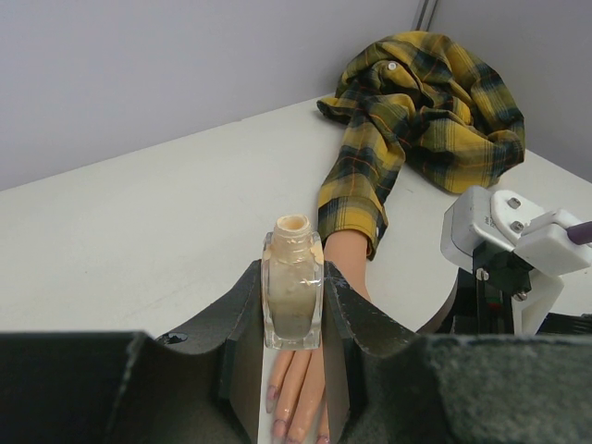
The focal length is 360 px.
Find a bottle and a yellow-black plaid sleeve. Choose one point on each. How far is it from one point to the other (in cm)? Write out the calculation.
Bottle: at (292, 263), depth ≈ 11.4 cm
Yellow-black plaid sleeve: at (418, 101), depth ≈ 57.6 cm
Offset across the image ≈ 28.8 cm
Depth offset = 57.6 - 11.4 = 46.2 cm
Straight-line distance = √(offset across the image² + depth offset²) = √(28.8² + 46.2²) = 54.4 cm
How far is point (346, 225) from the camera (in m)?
0.399
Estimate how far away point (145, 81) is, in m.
0.483
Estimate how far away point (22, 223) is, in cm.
41.7
